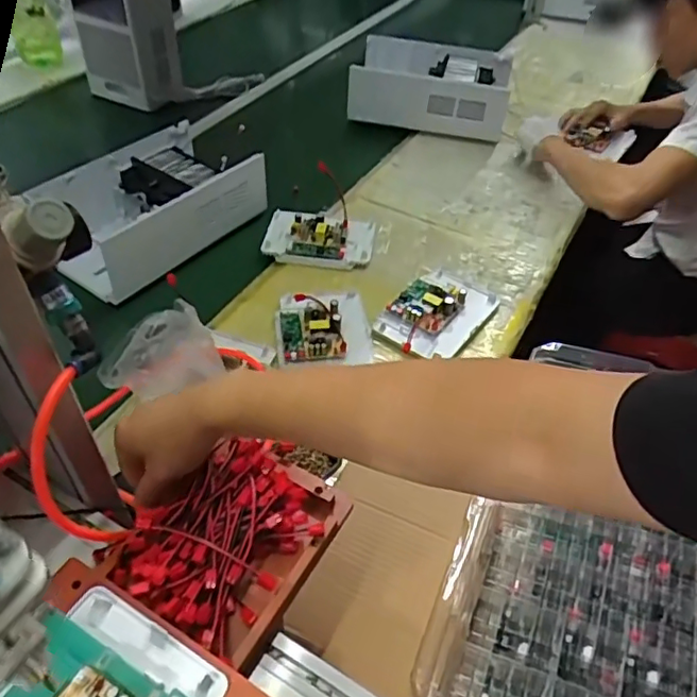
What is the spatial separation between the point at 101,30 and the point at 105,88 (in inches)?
5.88

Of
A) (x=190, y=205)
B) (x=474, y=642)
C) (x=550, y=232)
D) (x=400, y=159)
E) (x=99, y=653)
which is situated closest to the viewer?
(x=99, y=653)

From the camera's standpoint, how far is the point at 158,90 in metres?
1.390

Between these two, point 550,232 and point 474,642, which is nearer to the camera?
point 474,642

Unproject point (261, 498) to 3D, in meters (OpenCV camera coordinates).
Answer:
(-0.075, 0.130, 0.529)

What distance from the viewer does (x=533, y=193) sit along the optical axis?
120.8cm

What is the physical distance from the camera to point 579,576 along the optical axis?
0.496 m

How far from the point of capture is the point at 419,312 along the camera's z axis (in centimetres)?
91.3

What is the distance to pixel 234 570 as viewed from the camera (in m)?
0.489

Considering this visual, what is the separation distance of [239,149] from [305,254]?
0.303 metres

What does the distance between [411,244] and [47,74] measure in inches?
41.33

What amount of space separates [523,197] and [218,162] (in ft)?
1.969

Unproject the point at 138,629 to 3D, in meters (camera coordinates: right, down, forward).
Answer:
(-0.148, 0.198, 0.433)

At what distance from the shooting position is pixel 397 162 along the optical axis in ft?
4.208

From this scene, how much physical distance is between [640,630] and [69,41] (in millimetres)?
1747

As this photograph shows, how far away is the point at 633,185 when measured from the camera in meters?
1.012

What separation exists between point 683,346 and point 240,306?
1015 millimetres

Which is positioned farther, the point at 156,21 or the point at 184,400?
the point at 156,21

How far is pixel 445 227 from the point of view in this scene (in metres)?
1.134

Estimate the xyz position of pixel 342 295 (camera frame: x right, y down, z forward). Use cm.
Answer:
(-0.9, -8.2, 95.6)

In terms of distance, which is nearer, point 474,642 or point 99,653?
point 99,653

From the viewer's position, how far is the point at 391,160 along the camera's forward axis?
128.3 centimetres

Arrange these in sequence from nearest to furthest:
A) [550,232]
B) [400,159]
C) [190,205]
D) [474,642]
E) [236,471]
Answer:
1. [474,642]
2. [236,471]
3. [190,205]
4. [550,232]
5. [400,159]
